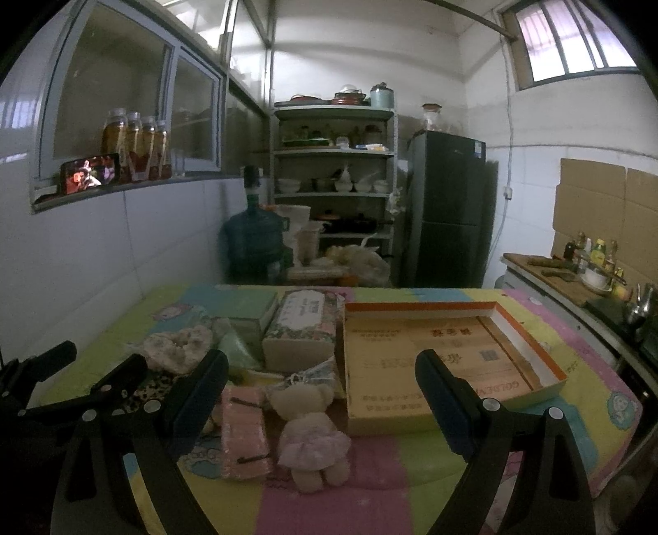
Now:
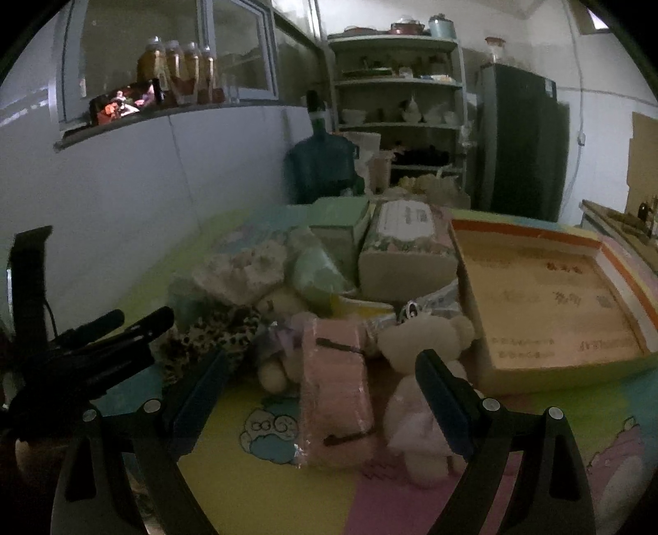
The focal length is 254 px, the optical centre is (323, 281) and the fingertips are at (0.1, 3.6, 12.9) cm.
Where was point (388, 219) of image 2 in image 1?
[287, 311]
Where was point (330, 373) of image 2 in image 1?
[239, 419]
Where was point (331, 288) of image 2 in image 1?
[241, 364]
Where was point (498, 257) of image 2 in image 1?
[385, 331]
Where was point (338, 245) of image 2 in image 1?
[248, 332]
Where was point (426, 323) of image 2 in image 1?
[300, 388]
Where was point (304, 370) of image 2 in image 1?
[223, 417]
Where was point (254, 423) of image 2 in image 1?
[194, 453]
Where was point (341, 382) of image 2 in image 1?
[247, 425]
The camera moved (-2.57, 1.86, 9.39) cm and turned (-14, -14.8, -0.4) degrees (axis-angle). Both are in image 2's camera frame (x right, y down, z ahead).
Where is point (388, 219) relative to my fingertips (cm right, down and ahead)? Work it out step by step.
In image 1: (287, 311)
Lens distortion: too large to triangulate
Estimated depth: about 24.5 cm
Right of the camera: about 6.6 cm
Down from the camera: about -6.2 cm
From the fingertips = (right, down, depth) - fingertips = (6.6, -6.2, 24.5) - (0.1, 3.6, 12.9) = (6.5, -9.8, 11.6) cm
If I closed now, would that point be between the fingertips? no
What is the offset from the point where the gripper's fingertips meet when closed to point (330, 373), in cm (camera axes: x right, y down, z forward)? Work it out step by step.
In image 1: (239, 419)
Lens distortion: too large to triangulate
Estimated depth: about 14.2 cm
Right of the camera: about 0.4 cm
Down from the camera: about 5.4 cm
From the fingertips = (right, down, depth) - fingertips = (0.4, 5.4, 14.2) - (0.1, 3.6, 12.9) = (0.3, 1.8, 1.3) cm
If I closed now, would that point be between the fingertips? no
